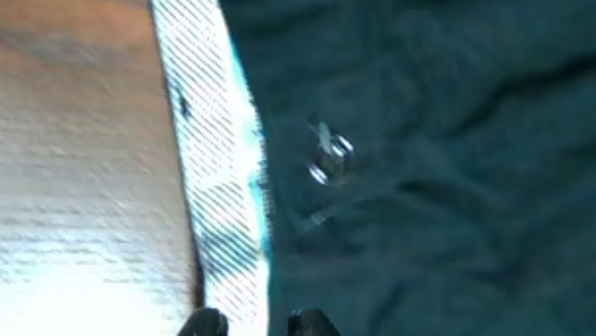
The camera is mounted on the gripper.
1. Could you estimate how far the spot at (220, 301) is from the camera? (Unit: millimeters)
203 mm
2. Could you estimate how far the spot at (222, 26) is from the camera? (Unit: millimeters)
180 mm
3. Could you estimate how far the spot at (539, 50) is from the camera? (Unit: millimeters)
215 mm
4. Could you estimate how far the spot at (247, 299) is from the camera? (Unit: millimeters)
201 mm
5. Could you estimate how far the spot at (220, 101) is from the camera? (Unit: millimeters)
185 mm
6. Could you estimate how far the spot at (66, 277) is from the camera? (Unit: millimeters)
189 mm
